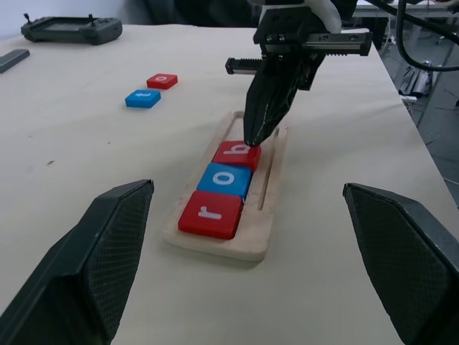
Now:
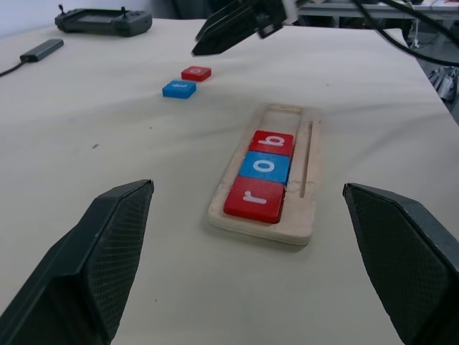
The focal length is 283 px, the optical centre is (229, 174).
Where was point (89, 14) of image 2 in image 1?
[57, 22]
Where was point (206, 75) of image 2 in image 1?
[171, 82]
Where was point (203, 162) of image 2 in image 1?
[163, 176]
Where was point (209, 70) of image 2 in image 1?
[175, 77]
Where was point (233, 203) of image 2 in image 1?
[187, 219]
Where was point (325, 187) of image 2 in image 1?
[285, 197]
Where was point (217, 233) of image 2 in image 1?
[171, 253]
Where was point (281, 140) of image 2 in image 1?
[245, 149]
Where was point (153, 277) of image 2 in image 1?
hidden
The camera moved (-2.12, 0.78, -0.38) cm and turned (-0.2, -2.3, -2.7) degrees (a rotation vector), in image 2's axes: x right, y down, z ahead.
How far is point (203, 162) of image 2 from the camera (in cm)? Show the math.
In image 1: (163, 176)
Lens distortion: small
With the camera's turn undone = (163, 176) rotated by (0.2, 2.3, 2.7) degrees = (175, 172)
Shift in x = 175 - 203 = -28 px
Pixels from centre = 175 - 229 = -54 px
Depth = (focal length * move right - pixels from centre * move ahead) / shift = (283 * (-2.12) - (-54) * (-0.38)) / (-28) = (-599.96 - 20.52) / (-28) = -620.48 / (-28) = 22.2 cm
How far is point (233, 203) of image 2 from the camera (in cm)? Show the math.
In image 1: (187, 219)
Lens distortion: small
With the camera's turn undone = (187, 219) rotated by (0.2, 2.3, 2.7) degrees = (197, 216)
Shift in x = 197 - 233 = -36 px
Pixels from centre = 197 - 229 = -32 px
Depth = (focal length * move right - pixels from centre * move ahead) / shift = (283 * (-2.12) - (-32) * (-0.38)) / (-36) = (-599.96 - 12.16) / (-36) = -612.12 / (-36) = 17.0 cm
